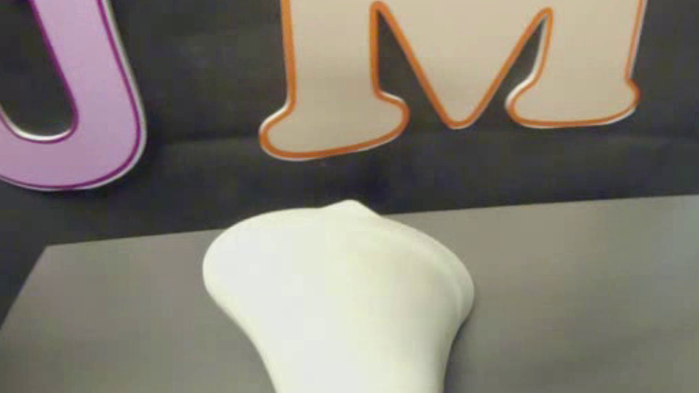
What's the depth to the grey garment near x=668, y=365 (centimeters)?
I'd say 15.4 centimeters.
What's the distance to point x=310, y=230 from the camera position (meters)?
0.199 meters or so.
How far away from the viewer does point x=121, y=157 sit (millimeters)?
Maybe 358 millimeters.
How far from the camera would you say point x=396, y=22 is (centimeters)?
Roughly 29.9 centimeters.
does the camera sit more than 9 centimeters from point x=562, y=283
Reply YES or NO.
YES
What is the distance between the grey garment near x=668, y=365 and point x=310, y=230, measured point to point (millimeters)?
Roughly 185 millimeters in a straight line.
